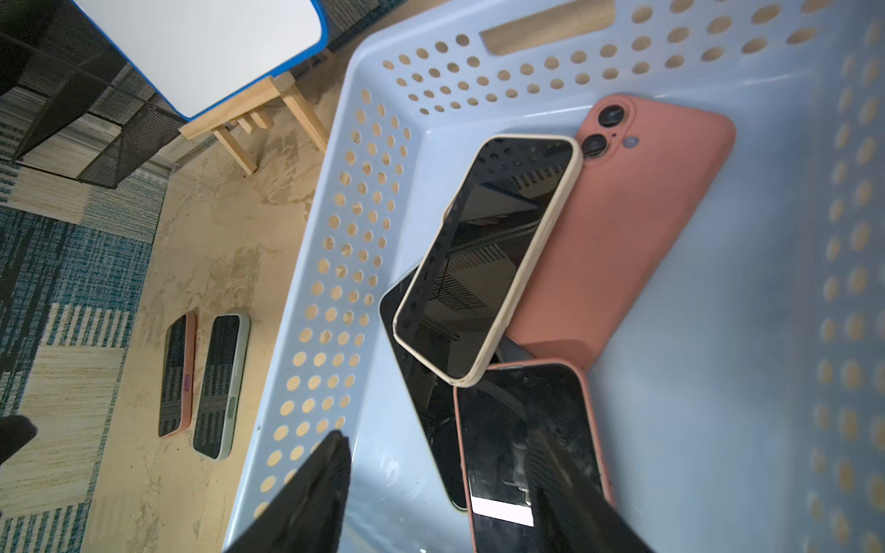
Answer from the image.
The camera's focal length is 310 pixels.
Input: Is the gripper currently to the right of the pink-edged phone at column 656, row 148, so that it must move left?
Output: nope
Input: If the hand keeps moving straight where it points, how far until the fingertips are level with the pink-edged phone at column 656, row 148?
Output: 120 mm
Input: In the wrist camera, up or down from the end effector centerline, how far is the pink-edged phone at column 656, row 148?
Output: 69 mm up
